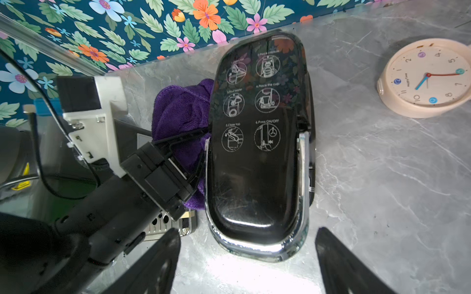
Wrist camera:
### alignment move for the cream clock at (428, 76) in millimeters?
Right 311 mm, then up 57 mm

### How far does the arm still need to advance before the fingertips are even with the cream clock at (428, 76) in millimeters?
236 mm

